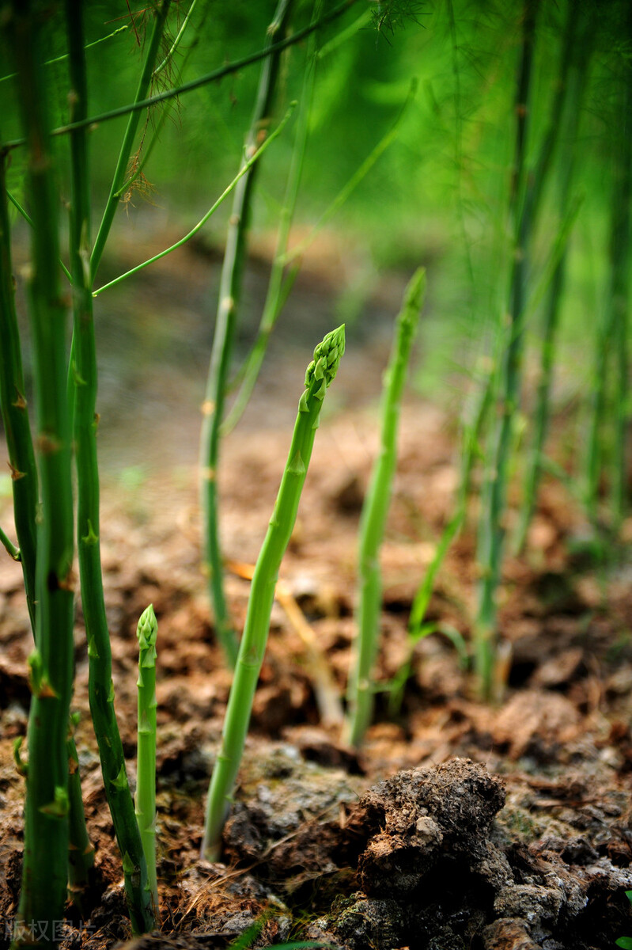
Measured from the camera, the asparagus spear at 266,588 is 31.7 cm away.
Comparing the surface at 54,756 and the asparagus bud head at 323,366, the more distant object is the asparagus bud head at 323,366.
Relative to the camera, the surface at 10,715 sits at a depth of 38.4 cm.
